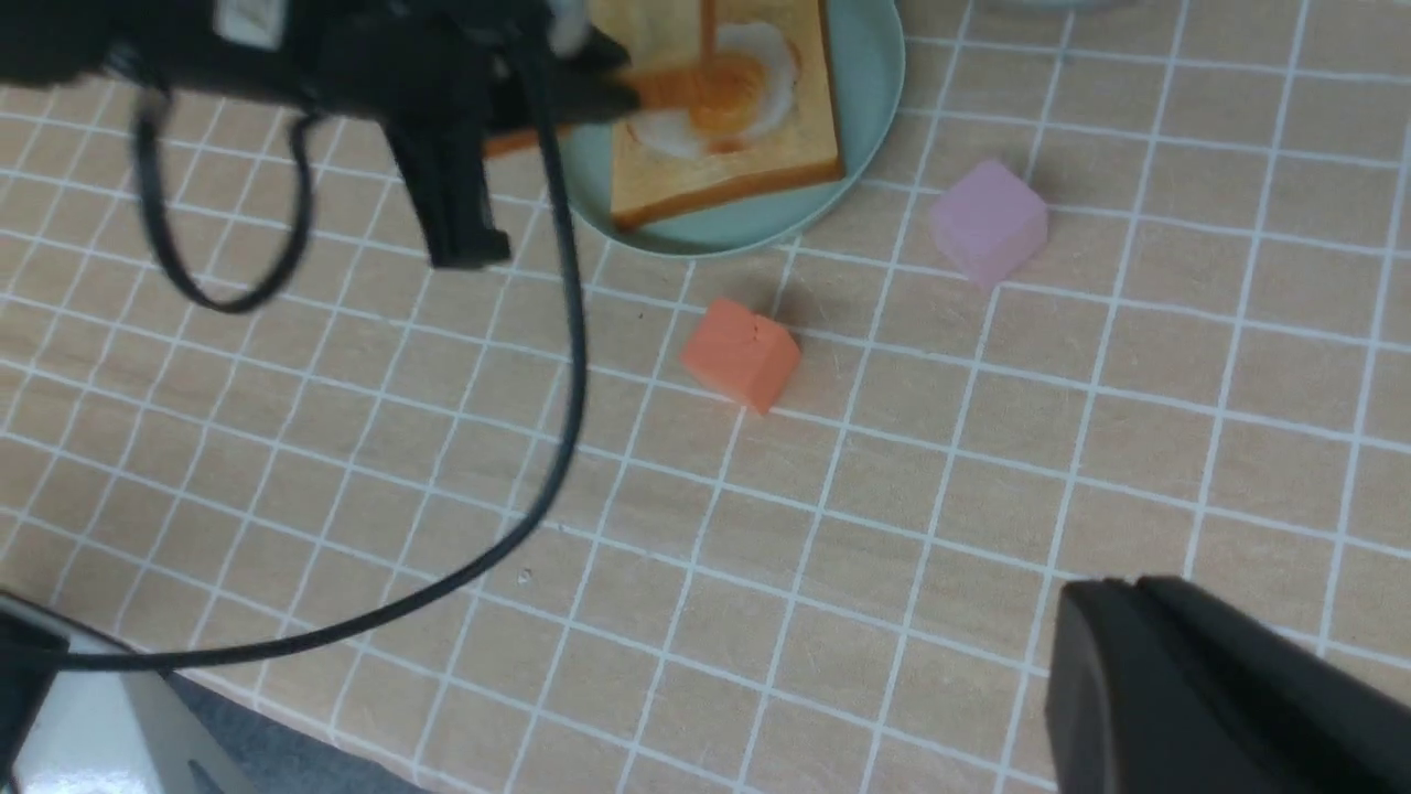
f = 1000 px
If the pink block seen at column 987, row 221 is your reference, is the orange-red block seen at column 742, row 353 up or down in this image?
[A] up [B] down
B

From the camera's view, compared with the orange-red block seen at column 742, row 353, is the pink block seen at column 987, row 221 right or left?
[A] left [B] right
B

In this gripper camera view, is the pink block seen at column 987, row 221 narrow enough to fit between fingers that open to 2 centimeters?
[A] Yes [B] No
B

